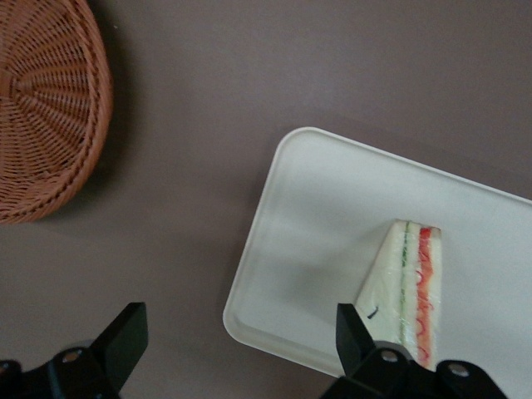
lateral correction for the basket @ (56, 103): Left
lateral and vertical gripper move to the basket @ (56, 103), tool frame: Left: 21.5 centimetres; up: 12.8 centimetres
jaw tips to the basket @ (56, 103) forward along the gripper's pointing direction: 20.7 centimetres
